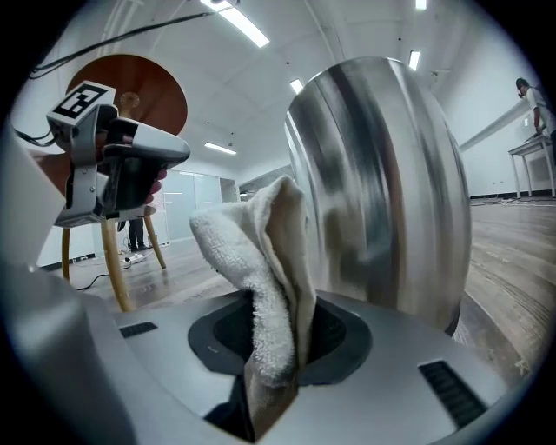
> camera to pixel x=200, y=277 longer than camera to pixel x=188, y=214?
no
> In terms of distance to the camera, which is greater: pixel x=247, y=169 or pixel x=226, y=136?
pixel x=247, y=169
> Please report the distance between the lens and pixel x=177, y=169. Measure in m. Roughly is fine.
around 3.6 m
> How far is pixel x=258, y=161 from where the picture was taken in m? Roughly is fine.
around 5.3 m
> How far off is pixel x=274, y=119 from whoever took this picture in m? Roughly is fine.
around 3.8 m
> Say how far pixel x=200, y=277 is from pixel x=177, y=169. Measure in m. Roughly is fine.
around 4.9 m
> Say how far pixel x=247, y=169 is from pixel x=274, y=119. Measure in m. Roughly is fine.
around 2.5 m
